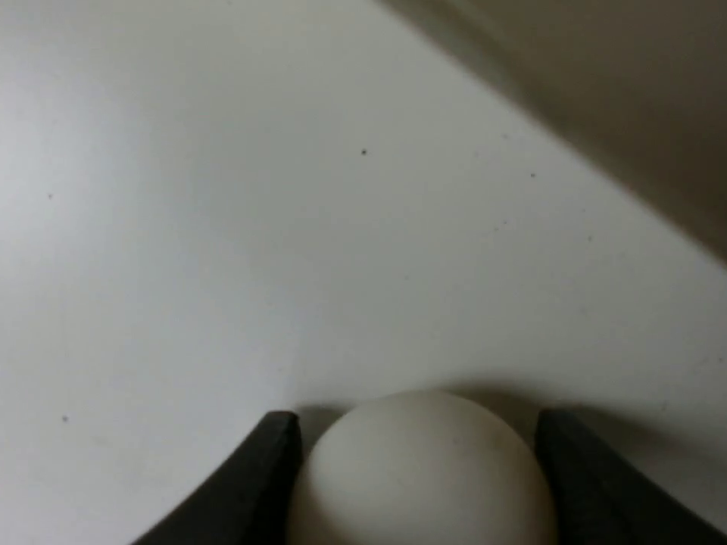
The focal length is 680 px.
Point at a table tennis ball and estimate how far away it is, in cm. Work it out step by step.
Position in the image: (421, 475)
Edge pixels: (302, 468), (539, 468)
Size in the image = 539 - 302 = 237 px
True size ≈ 3.4 cm
Distance from the camera = focal length × true size / size in the image = 680 × 3.4 / 237 = 9.8 cm
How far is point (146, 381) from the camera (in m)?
0.120
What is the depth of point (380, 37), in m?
0.110
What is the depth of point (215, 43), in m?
0.111
